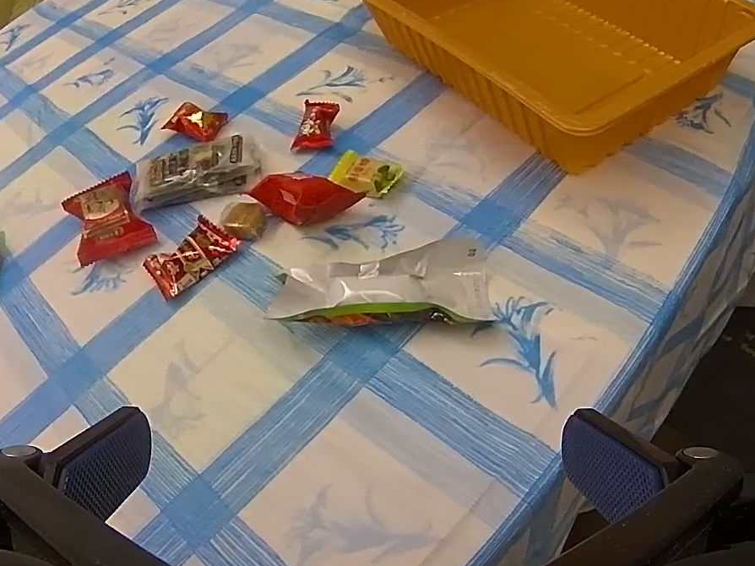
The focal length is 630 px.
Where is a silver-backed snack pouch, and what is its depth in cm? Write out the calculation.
Position in the image: (440, 282)
Endpoints: (283, 285), (486, 280)
Apparent size = √((486 − 283)² + (285 − 280)²) = 203 px
Real size ≈ 10.7 cm
Depth = focal length × real size / apparent size = 630 × 10.7 / 203 = 33.2 cm
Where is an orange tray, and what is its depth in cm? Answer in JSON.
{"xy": [571, 35], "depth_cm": 47.0}
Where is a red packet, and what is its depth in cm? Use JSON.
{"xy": [111, 229], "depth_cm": 38.1}
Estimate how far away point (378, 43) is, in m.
0.510
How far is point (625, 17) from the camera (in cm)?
45.6
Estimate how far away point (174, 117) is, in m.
0.464
